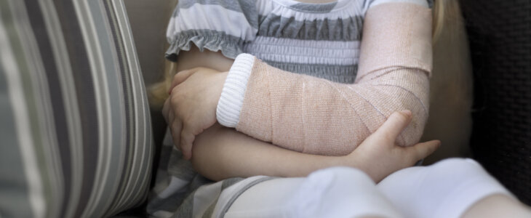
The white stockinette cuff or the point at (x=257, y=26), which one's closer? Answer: white stockinette cuff
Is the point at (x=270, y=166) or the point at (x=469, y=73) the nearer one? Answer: point at (x=270, y=166)
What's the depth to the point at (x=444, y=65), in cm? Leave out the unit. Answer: 65.6
